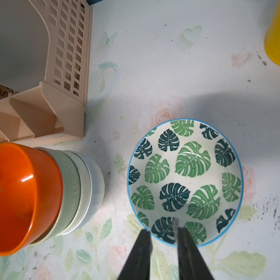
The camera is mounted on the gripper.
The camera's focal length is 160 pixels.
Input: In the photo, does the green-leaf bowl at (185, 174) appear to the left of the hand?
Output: No
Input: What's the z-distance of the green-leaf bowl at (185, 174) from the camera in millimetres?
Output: 214 mm
